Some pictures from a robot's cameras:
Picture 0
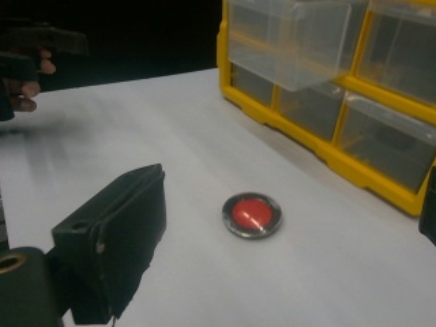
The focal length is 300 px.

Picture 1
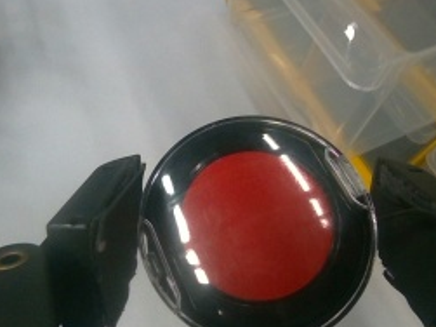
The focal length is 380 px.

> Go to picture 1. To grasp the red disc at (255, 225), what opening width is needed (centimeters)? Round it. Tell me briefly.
The red disc at (255, 225): about 3cm.
